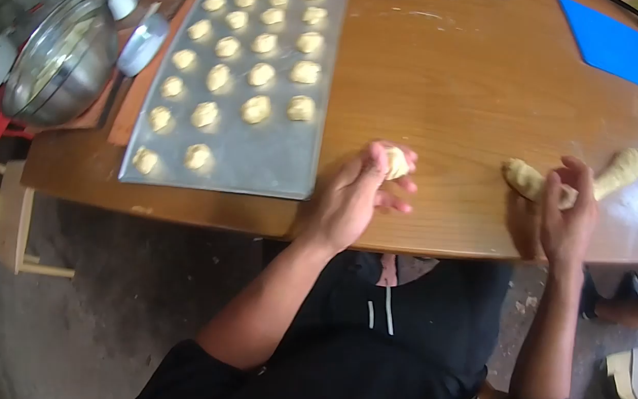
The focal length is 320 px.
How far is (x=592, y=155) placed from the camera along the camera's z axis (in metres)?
0.393

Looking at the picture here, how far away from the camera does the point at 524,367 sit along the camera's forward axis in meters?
0.333

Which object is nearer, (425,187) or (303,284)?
(303,284)

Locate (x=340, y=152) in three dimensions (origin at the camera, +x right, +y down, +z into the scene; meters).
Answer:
(0.029, -0.064, 0.434)

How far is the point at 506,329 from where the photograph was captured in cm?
95.5

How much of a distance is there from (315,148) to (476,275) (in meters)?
0.390

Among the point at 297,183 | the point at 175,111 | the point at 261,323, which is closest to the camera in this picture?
the point at 261,323

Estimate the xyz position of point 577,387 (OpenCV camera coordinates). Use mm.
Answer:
(1127, 894, 883)

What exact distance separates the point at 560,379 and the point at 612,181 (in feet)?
1.126

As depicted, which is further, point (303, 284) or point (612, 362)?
point (612, 362)

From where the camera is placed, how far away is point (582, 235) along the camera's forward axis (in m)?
0.286

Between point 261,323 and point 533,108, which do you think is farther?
point 533,108

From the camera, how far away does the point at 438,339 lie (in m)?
0.501

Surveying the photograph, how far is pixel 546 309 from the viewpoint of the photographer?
0.317 m

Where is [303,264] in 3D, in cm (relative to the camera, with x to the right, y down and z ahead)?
(-1.7, 6.8, 33.0)

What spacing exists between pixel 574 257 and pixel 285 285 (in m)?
0.353

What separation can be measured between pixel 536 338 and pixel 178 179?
561 mm

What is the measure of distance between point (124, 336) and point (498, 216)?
1735 millimetres

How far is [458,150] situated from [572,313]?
0.292 meters

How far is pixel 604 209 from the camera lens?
1.191 ft

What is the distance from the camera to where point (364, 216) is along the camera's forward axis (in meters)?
0.312

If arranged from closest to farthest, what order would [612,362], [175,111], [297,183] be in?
[297,183]
[175,111]
[612,362]

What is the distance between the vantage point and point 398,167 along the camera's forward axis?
31.0 centimetres
